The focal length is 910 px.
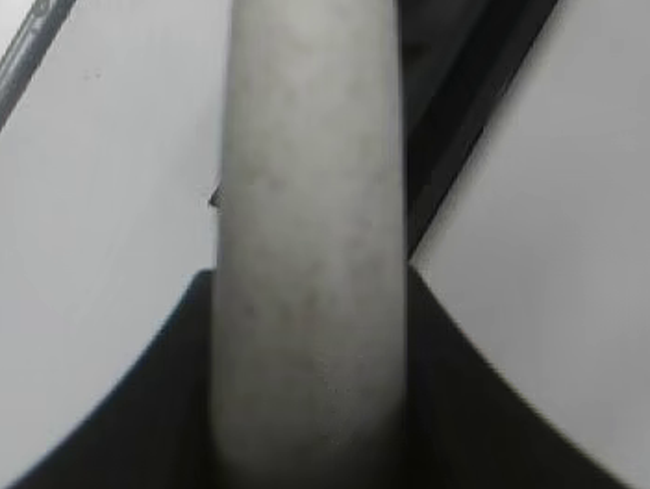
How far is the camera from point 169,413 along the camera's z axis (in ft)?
0.279

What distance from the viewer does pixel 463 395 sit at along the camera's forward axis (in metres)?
0.087

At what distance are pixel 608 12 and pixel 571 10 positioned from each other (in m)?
0.015

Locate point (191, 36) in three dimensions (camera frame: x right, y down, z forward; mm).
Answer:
(-51, -79, 338)

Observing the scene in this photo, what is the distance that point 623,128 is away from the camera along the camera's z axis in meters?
0.358

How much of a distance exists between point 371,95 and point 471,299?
27.5 cm

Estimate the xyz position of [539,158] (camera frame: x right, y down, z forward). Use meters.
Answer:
(0.084, -0.034, 0.356)

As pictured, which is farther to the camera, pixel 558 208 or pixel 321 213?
pixel 558 208

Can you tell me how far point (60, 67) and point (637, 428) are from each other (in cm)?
26.6

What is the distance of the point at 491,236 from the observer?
0.359 meters

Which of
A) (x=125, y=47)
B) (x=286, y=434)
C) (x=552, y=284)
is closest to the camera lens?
(x=286, y=434)

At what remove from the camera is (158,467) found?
7.6 cm

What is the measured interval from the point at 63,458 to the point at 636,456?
339mm

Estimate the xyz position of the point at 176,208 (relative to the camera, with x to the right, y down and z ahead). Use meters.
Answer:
(-0.057, -0.014, 0.346)

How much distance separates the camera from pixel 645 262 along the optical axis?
14.40 inches

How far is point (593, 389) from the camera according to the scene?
0.371 m

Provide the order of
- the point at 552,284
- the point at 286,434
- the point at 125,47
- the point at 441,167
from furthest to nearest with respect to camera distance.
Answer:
the point at 552,284, the point at 125,47, the point at 441,167, the point at 286,434

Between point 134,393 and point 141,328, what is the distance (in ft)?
0.880

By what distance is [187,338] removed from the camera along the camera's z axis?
10.1cm

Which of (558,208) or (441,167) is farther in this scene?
(558,208)

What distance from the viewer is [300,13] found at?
92 millimetres

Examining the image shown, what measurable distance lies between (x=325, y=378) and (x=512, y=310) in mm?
284

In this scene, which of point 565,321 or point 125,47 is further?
point 565,321
